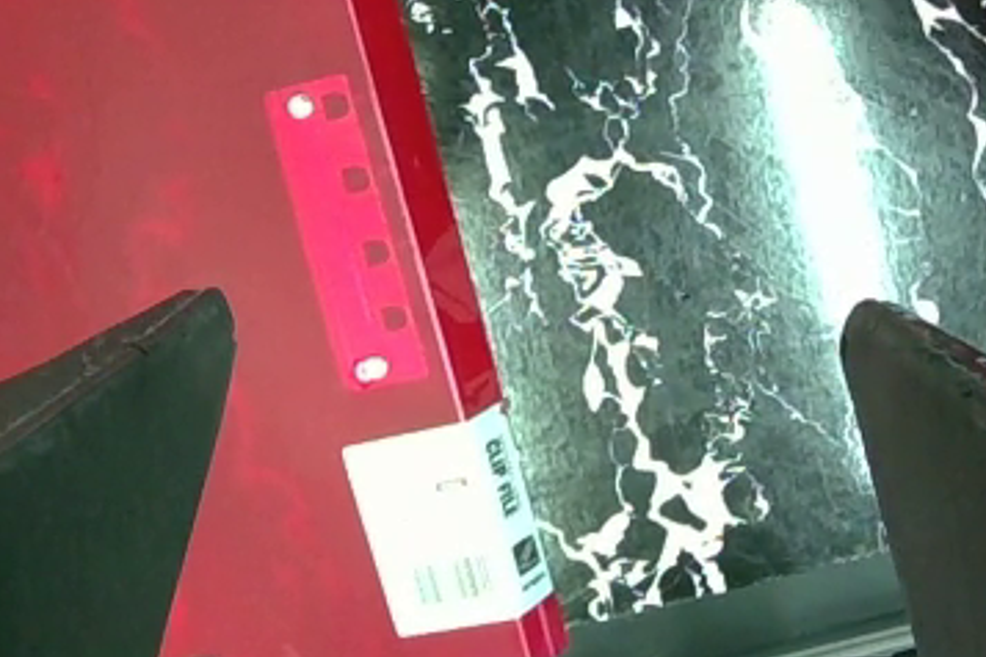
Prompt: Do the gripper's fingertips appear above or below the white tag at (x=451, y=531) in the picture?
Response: above

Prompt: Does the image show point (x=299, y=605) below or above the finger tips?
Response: below

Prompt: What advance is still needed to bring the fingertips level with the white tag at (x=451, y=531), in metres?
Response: 0.061

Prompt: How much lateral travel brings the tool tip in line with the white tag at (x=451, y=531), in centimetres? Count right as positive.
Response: -3.1

